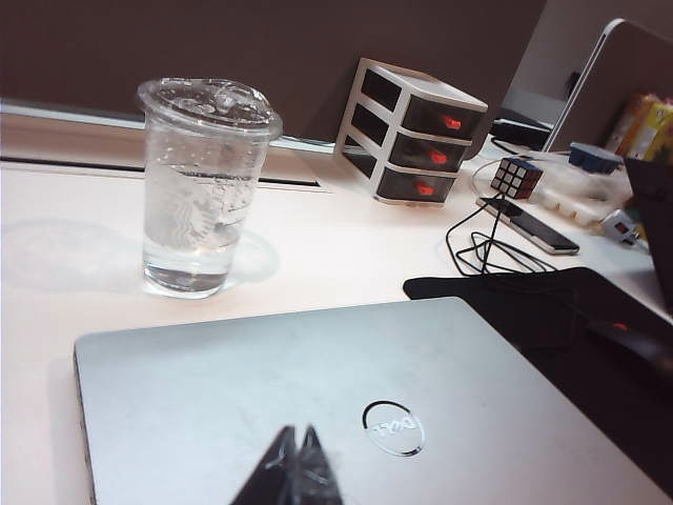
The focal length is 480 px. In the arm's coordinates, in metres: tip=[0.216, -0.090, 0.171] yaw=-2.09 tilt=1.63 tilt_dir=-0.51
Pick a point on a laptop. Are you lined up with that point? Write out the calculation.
Laptop: pixel (187, 402)
Going straight down, the gripper lands: below the picture
Gap right in the picture ≈ -0.047 m
Gap up in the picture ≈ 0.131 m
Picture right, in the arm's axes = (cos(yaw), sin(yaw)) = (cos(-2.09), sin(-2.09)) = (-0.496, -0.868)
Picture up, in the arm's axes = (-sin(yaw), cos(yaw)) = (0.868, -0.496)
Move = gap right * picture right + gap up * picture up = -0.047 * (-0.496, -0.868) + 0.131 * (0.868, -0.496) = (0.137, -0.024) m
Target = tip + move = (0.216, -0.090) + (0.137, -0.024) = (0.353, -0.114) m
Distance to move = sqrt(0.137^2 + (-0.024)^2) = 0.139 m
Lined up (within 0.02 m)? 0.139 >= 0.02, so no
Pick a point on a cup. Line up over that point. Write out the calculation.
Cup: pixel (211, 128)
Going straight down, the gripper lands: below the picture
Gap right in the picture ≈ -0.077 m
Gap up in the picture ≈ 0.229 m
Picture right, in the arm's axes = (cos(yaw), sin(yaw)) = (cos(-2.09), sin(-2.09)) = (-0.496, -0.868)
Picture up, in the arm's axes = (-sin(yaw), cos(yaw)) = (0.868, -0.496)
Move = gap right * picture right + gap up * picture up = -0.077 * (-0.496, -0.868) + 0.229 * (0.868, -0.496) = (0.237, -0.047) m
Target = tip + move = (0.216, -0.090) + (0.237, -0.047) = (0.453, -0.137) m
Distance to move = sqrt(0.237^2 + (-0.047)^2) = 0.242 m
Lined up before moving (within 0.02 m)? 0.242 >= 0.02, so no
